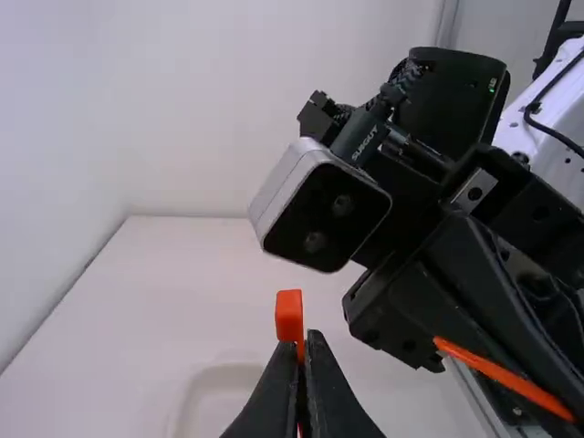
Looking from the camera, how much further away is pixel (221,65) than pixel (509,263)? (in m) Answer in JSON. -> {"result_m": 0.709}
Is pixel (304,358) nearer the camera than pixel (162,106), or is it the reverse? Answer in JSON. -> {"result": "pixel (304,358)"}
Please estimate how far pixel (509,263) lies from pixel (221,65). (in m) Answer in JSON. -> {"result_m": 0.852}
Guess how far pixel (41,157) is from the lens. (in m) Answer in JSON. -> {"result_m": 0.614}
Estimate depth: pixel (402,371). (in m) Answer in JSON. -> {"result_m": 0.549}
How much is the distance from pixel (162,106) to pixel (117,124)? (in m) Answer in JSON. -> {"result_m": 0.125}
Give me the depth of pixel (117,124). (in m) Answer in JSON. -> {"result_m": 0.880}
